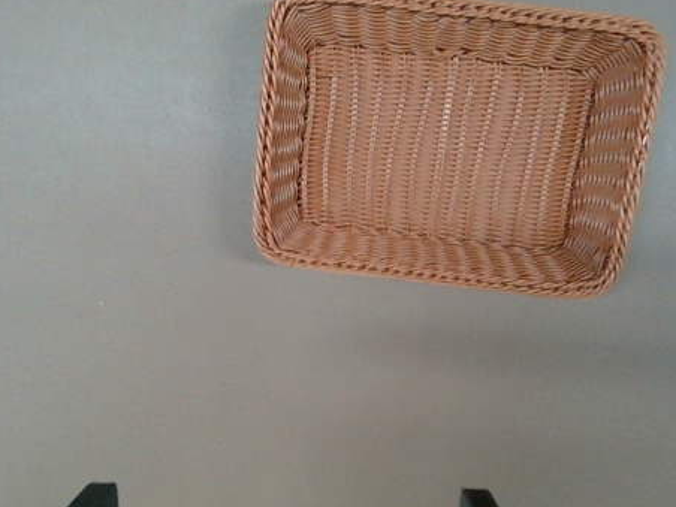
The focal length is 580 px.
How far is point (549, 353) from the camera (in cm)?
62.5
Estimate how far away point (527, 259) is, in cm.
57.8
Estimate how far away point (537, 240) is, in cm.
59.0
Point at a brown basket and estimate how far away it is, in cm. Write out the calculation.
Location: (456, 141)
Edges: (261, 118), (643, 163)
Size in the image = sqrt((643 - 261)^2 + (163 - 118)^2) = 385 px
Physical size: about 34.1 cm
Distance from the camera = focal length * physical size / size in the image = 580 * 34.1 / 385 = 51.4 cm
